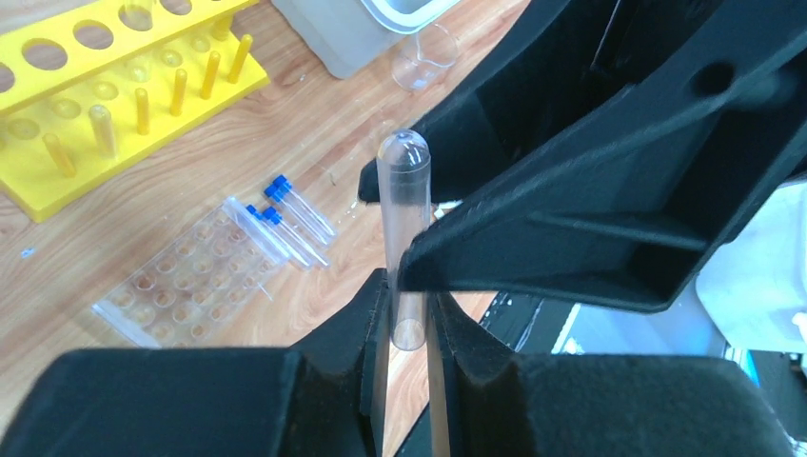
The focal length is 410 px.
Distance to the camera of the yellow holed block @ <37, 185>, compared with the tube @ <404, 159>: farther.
Best lateral move for the gripper to line up with the yellow holed block @ <37, 185>: left.
To get to the spot where the blue cap @ <270, 214> is, the yellow holed block @ <37, 185> should go, by the camera's axes, 0.144 m to the right, 0.018 m down and 0.092 m forward.
The blue cap @ <270, 214>, compared to the tube, appears on the left side in the image.
